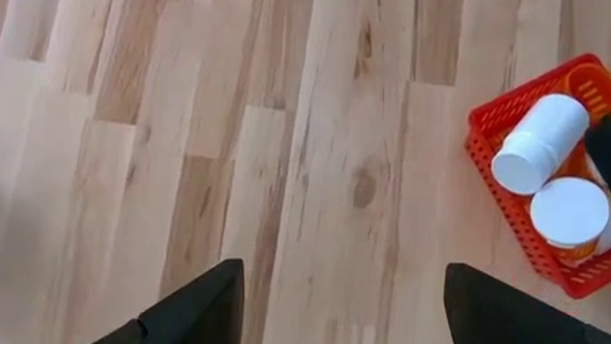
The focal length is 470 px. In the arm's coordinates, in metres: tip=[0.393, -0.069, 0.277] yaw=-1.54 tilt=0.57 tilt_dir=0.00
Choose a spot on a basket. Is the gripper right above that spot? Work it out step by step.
Basket: pixel (582, 79)
Going straight down, the gripper lands at: (317, 305)
Offset right in the image ≈ 0.197 m
Offset up in the image ≈ 0.163 m
Image right, in the arm's axes = (cos(yaw), sin(yaw)) = (cos(-1.54), sin(-1.54)) = (0.031, -1.000)
Image up, in the arm's axes = (-sin(yaw), cos(yaw)) = (1.000, 0.031)
Move = offset right × image right + offset up × image up = 0.197 × (0.031, -1.000) + 0.163 × (1.000, 0.031) = (0.169, -0.192) m
Target = tip + move = (0.393, -0.069) + (0.169, -0.192) = (0.562, -0.261) m
Distance to move = √(0.169² + (-0.192)²) = 0.256 m
Lined up (within 0.02 m)? 0.256 ≥ 0.02, so no
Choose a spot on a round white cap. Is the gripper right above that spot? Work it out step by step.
Round white cap: pixel (569, 210)
Going straight down, the gripper lands at: (317, 305)
Offset right in the image ≈ 0.159 m
Offset up in the image ≈ 0.057 m
Image right, in the arm's axes = (cos(yaw), sin(yaw)) = (cos(-1.54), sin(-1.54)) = (0.031, -1.000)
Image up, in the arm's axes = (-sin(yaw), cos(yaw)) = (1.000, 0.031)
Move = offset right × image right + offset up × image up = 0.159 × (0.031, -1.000) + 0.057 × (1.000, 0.031) = (0.062, -0.157) m
Target = tip + move = (0.393, -0.069) + (0.062, -0.157) = (0.455, -0.226) m
Distance to move = √(0.062² + (-0.157)²) = 0.169 m
Lined up (within 0.02 m)? 0.169 ≥ 0.02, so no
